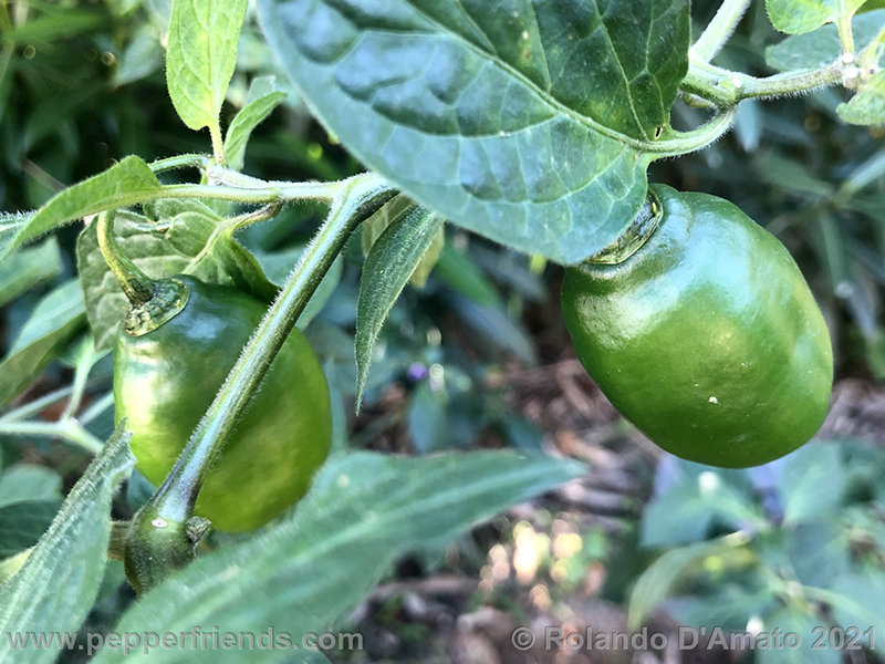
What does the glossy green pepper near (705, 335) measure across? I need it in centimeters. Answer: Around 4.0 centimeters
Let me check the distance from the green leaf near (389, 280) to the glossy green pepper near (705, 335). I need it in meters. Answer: Around 0.055 meters
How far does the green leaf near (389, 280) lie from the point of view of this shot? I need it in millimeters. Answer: Around 156 millimeters
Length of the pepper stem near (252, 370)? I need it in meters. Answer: Around 0.074 meters
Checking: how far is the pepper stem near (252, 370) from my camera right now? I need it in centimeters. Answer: Around 14.9 centimeters
